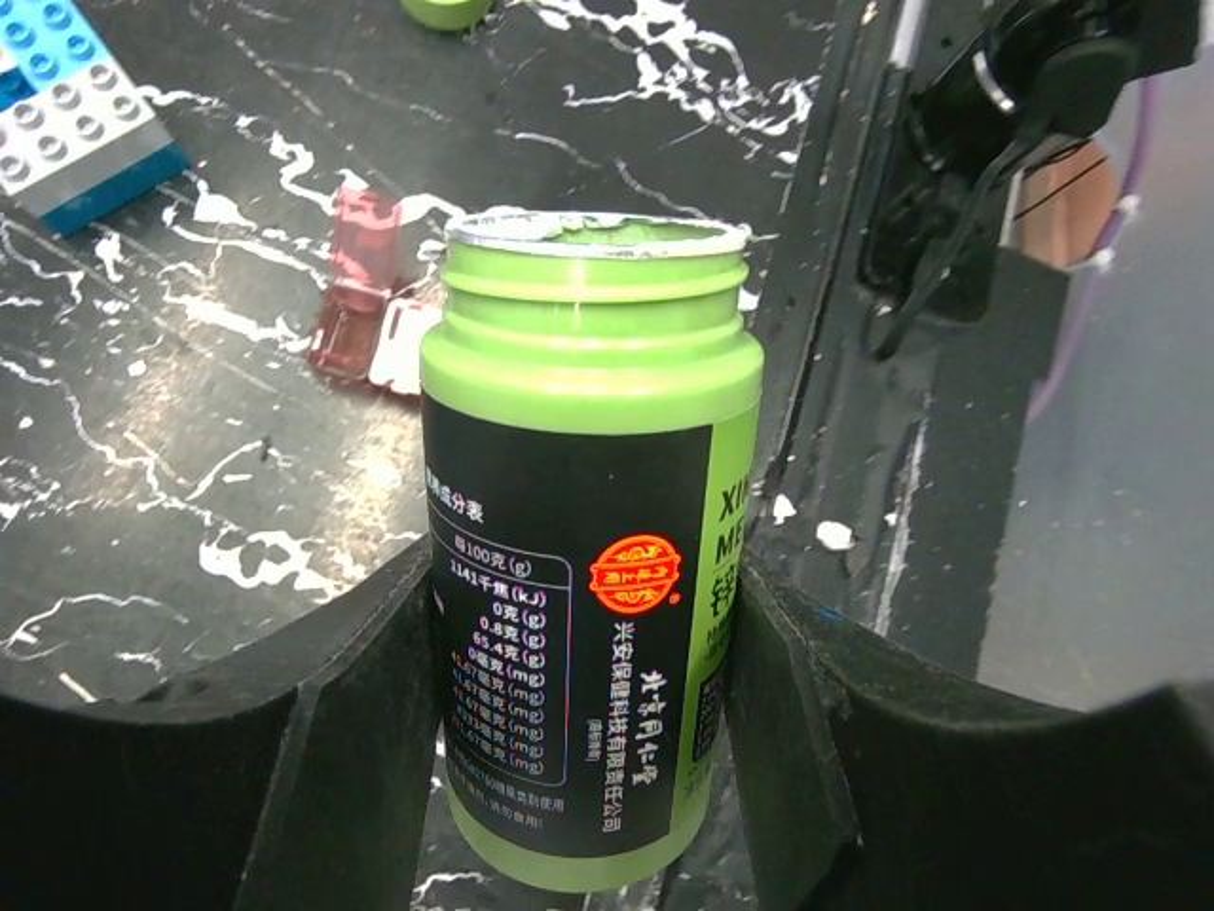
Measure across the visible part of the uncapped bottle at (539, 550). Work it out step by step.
Real size ~ 4.5 cm
Edges: (431, 544), (738, 561)
Size in pixels = sqrt((738 - 431)**2 + (561 - 544)**2) = 307 px
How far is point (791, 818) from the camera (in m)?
0.089
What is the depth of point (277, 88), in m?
0.348
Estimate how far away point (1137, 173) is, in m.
0.417
